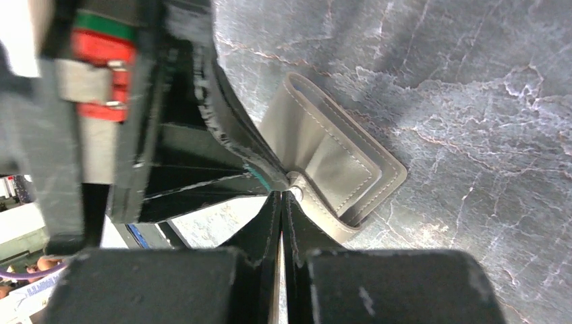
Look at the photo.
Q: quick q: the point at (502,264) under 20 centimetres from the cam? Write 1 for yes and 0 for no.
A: 1
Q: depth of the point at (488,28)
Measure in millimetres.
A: 106
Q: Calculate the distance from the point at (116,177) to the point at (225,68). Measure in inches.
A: 5.6
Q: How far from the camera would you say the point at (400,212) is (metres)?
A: 0.148
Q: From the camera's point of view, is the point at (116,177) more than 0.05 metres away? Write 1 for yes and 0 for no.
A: 1
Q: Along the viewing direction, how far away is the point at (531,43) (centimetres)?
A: 10.0
